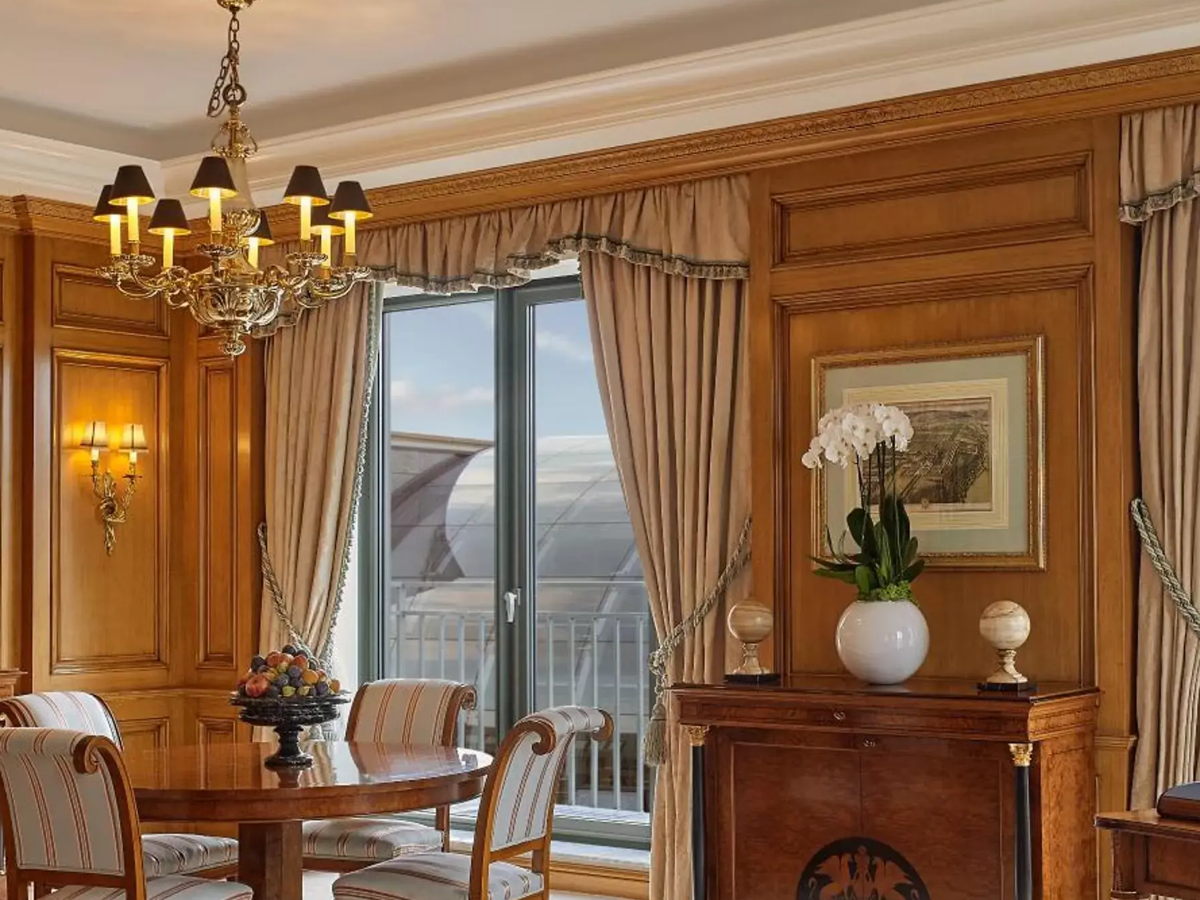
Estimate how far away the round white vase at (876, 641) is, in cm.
518.8
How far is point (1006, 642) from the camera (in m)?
5.02
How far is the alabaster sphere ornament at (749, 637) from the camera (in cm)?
546.5
